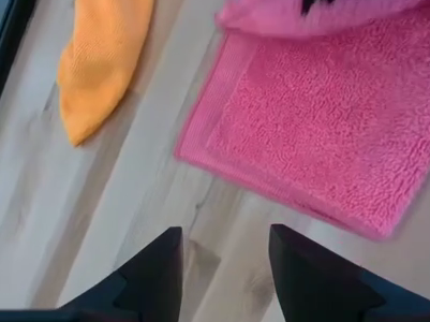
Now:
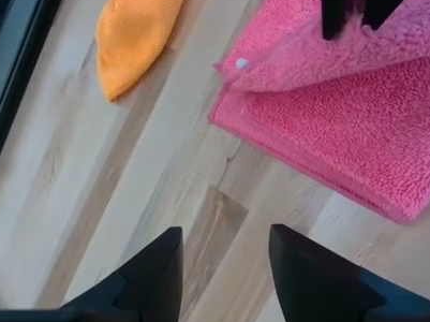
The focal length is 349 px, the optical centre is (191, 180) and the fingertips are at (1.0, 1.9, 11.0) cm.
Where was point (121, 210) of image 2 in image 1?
[92, 260]
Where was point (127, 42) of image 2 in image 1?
[88, 87]
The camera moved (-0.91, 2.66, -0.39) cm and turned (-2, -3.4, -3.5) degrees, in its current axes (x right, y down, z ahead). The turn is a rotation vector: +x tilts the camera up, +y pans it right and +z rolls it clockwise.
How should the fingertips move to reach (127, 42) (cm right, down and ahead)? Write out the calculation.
In image 1: (88, 87)
Lens distortion: small
Corrected for the turn = (88, 87) rotated by (2, 3.4, 3.5) degrees = (115, 70)
Disparity in y = 70 − 42 = 28 px
Pixels from centre = 70 − 180 = -110 px
Depth = (focal length × move down − pixels from centre × move ahead) / disparity = (349 × 2.66 − (-110) × (-0.39)) / 28 = (928.34 − 42.9) / 28 = 885.44 / 28 = 31.6 cm
Right of the camera = (x − centre x) × depth / focal length = (127 − 191) × 31.6 / 349 = -5.8 cm
Down from the camera = (y − centre y) × depth / focal length = (42 − 180) × 31.6 / 349 = -12.5 cm
Offset = (right, down, depth) − fingertips = (-5.8, -12.5, 31.6) − (1.0, 1.9, 11.0) = (-6.8, -14.4, 20.6) cm
Would the fingertips close on that exact spot? no
